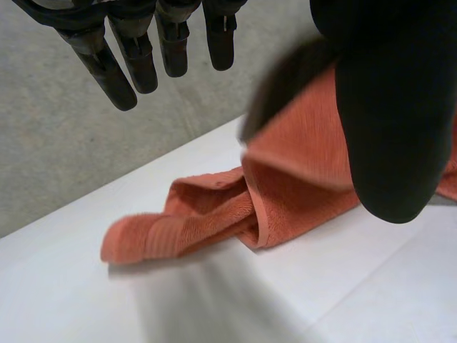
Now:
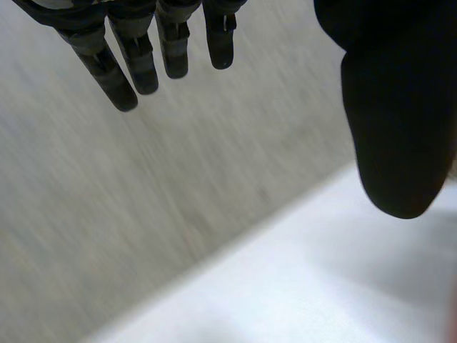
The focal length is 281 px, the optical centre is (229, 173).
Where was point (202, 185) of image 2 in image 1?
[199, 65]
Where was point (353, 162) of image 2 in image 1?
hidden
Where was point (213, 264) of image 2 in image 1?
[206, 138]
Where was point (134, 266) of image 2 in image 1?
[136, 133]
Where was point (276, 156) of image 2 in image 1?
[272, 46]
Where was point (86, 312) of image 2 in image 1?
[95, 167]
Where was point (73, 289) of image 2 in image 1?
[83, 145]
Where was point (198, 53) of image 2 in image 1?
out of view
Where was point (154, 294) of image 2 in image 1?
[153, 160]
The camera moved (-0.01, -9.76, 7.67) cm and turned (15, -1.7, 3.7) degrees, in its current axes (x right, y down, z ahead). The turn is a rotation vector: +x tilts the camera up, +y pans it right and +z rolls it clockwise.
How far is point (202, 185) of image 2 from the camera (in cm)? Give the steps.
In image 1: (199, 65)
Lens distortion: small
Without the rotation = (199, 65) rotated by (-15, 1.7, -3.7) degrees = (205, 145)
Shift in y = 145 - 185 = -40 px
Pixels from centre = 145 - 173 = -28 px
Depth = (focal length × move down - pixels from centre × move ahead) / shift = (281 × (-9.76) - (-28) × 7.67) / (-40) = (-2742.56 - (-214.76)) / (-40) = -2527.8 / (-40) = 63.2 cm
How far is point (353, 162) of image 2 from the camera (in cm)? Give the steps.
In image 1: hidden, so can't triangulate
Depth ≈ 83.6 cm
